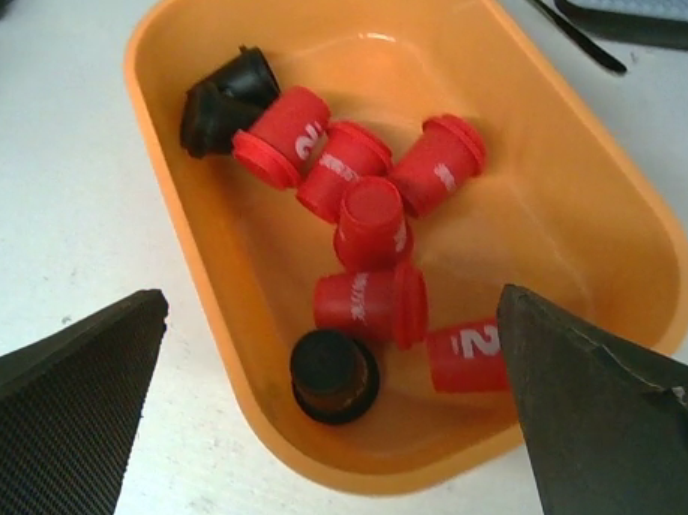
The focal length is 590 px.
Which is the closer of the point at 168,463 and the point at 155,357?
the point at 155,357

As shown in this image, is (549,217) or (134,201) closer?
(549,217)

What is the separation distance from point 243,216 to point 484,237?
0.385 ft

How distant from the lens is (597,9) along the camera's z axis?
0.278m

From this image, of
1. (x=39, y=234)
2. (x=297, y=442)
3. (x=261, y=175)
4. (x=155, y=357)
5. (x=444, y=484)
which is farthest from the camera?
(x=39, y=234)

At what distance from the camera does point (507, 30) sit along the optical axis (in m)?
0.251

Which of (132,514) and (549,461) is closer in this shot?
(549,461)

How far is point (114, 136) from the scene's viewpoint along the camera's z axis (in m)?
0.321

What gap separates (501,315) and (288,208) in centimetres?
16.1

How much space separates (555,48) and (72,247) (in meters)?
0.281

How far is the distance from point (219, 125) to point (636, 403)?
225 millimetres

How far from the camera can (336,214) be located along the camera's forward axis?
267 mm

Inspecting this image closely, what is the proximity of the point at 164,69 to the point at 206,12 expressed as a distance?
35 millimetres

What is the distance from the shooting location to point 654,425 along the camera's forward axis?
8.0 cm

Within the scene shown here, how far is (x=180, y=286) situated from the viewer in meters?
0.280

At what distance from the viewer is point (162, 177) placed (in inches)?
9.04

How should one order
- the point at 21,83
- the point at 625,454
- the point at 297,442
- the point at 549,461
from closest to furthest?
the point at 625,454, the point at 549,461, the point at 297,442, the point at 21,83

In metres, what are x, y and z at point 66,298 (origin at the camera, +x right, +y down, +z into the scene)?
(-0.134, 0.020, 0.282)

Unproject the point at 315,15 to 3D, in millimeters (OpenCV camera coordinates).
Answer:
(-16, -131, 313)

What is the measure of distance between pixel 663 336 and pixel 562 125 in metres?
0.094

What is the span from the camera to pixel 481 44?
273 mm

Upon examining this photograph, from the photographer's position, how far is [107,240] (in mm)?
294

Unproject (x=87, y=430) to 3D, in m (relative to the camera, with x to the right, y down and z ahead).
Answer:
(-0.047, 0.031, 0.107)
